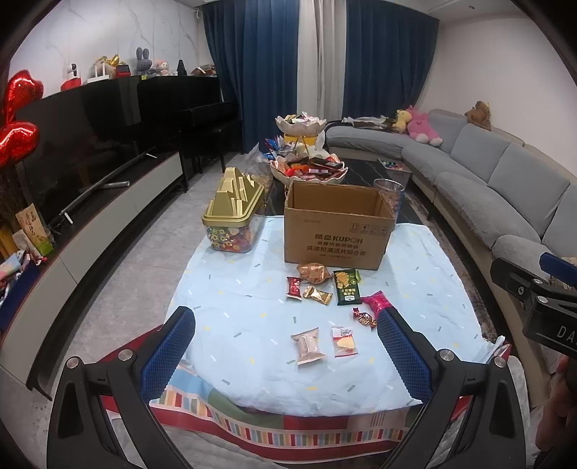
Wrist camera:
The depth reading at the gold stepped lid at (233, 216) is 51.3 cm.
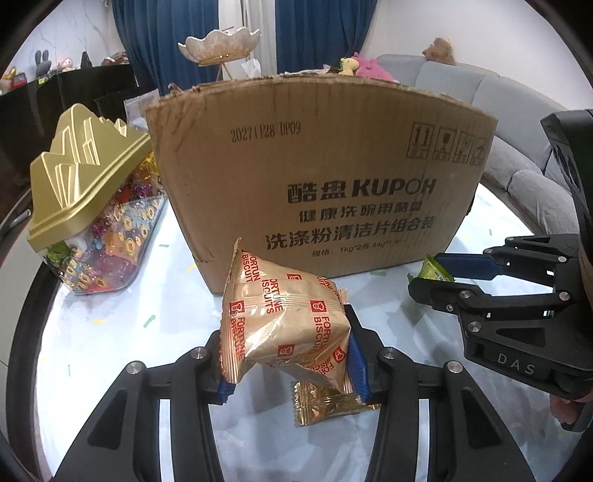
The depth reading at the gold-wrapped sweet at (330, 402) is 11.7 cm.
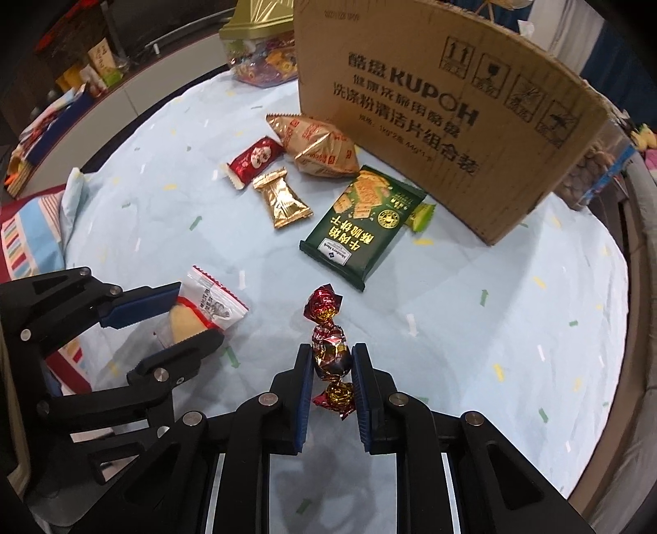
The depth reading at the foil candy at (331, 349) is 11.1 cm.
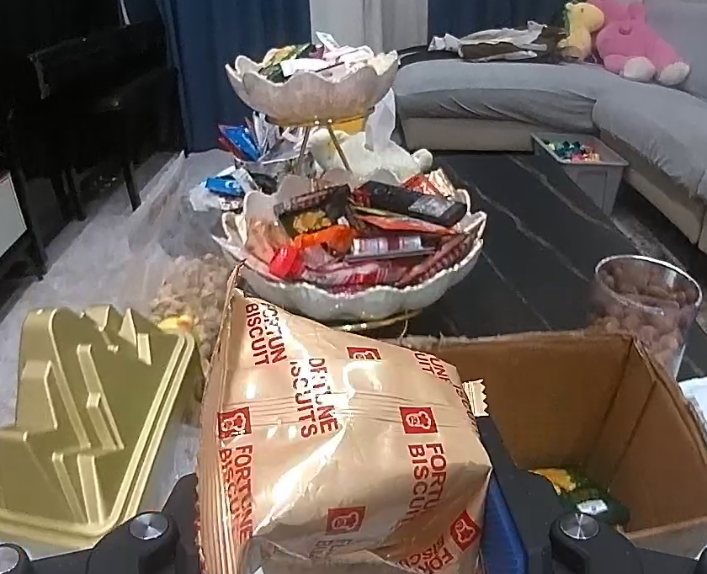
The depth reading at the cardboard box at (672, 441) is 25.8 cm.
